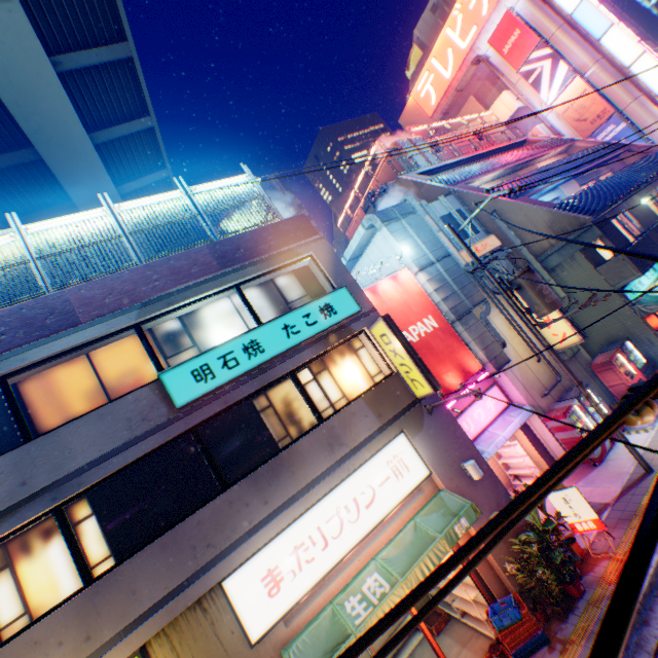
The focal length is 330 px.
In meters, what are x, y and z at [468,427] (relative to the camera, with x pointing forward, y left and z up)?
(12.30, -5.21, -3.67)

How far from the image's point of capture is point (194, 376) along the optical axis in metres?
7.96

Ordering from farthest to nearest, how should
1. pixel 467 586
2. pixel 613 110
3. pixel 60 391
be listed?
pixel 613 110 → pixel 467 586 → pixel 60 391

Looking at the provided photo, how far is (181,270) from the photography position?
29.6 ft

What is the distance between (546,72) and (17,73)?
37648mm

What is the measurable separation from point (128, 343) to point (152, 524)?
14.1 feet

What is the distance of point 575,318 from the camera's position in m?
16.7

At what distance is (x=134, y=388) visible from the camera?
26.6ft

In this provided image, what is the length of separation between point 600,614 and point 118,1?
24.6 meters

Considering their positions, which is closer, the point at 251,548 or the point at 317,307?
the point at 251,548

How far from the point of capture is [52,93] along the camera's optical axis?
12977mm

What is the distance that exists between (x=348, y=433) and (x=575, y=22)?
40.9 m

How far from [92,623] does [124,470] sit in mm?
2512

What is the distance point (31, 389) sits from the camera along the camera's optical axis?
749cm

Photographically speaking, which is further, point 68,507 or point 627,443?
point 68,507

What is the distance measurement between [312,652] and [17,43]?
779 inches

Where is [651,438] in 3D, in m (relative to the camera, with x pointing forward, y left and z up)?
(11.33, -11.10, -3.77)

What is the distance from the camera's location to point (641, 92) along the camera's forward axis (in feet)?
87.1

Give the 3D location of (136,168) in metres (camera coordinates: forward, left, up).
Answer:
(19.52, 11.43, 9.54)

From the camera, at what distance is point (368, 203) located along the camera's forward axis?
23.6m

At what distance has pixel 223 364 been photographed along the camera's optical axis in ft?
27.2

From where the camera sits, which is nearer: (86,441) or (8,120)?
(86,441)

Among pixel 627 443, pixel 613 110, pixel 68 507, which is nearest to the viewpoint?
pixel 627 443
